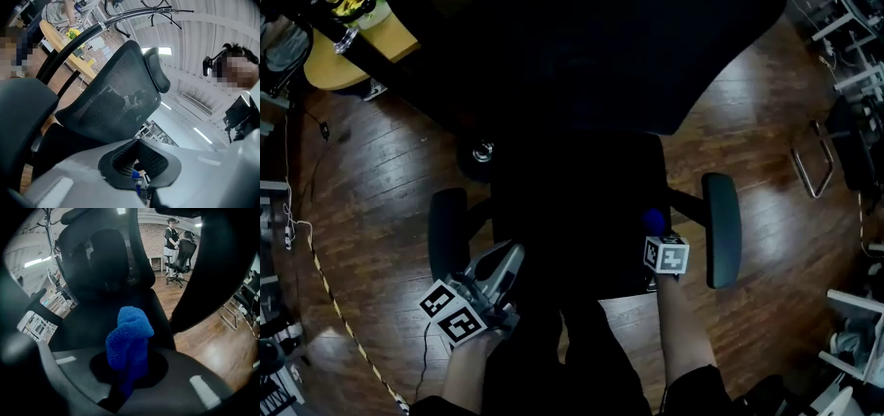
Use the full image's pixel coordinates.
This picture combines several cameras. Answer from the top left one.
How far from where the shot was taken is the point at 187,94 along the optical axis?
77.86 inches

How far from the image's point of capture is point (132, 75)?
0.32 metres

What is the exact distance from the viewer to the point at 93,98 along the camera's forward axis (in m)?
0.24

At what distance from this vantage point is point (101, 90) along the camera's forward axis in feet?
0.83

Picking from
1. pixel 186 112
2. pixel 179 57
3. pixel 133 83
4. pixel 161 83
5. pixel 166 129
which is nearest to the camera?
pixel 133 83

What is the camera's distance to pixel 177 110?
286.5 cm

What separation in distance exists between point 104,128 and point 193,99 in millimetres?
2652

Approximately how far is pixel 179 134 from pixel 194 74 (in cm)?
269.6

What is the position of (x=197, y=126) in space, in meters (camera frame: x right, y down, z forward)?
(2.877, 1.012, 2.102)

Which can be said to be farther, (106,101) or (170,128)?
(170,128)

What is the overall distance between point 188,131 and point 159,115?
1.69m

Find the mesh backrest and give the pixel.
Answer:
(110, 99)

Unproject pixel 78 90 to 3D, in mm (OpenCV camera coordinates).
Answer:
(-1276, -337, 1500)

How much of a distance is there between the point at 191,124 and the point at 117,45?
4455 mm

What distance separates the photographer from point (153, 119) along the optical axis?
3347mm

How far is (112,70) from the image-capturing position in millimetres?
255

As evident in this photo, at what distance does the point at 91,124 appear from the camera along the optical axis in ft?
0.95

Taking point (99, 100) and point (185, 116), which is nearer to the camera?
point (99, 100)
